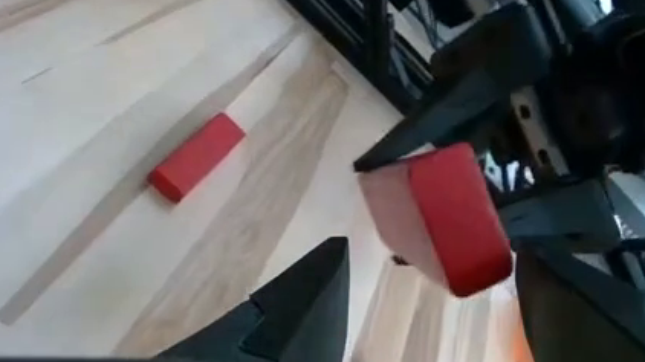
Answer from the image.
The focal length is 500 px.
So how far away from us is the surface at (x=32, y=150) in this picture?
29.0 centimeters
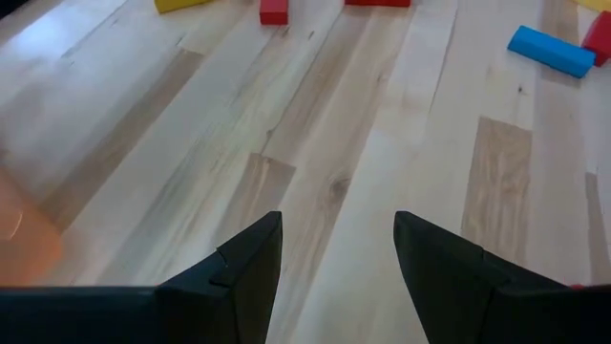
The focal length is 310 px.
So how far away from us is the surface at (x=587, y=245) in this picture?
22.2 centimeters
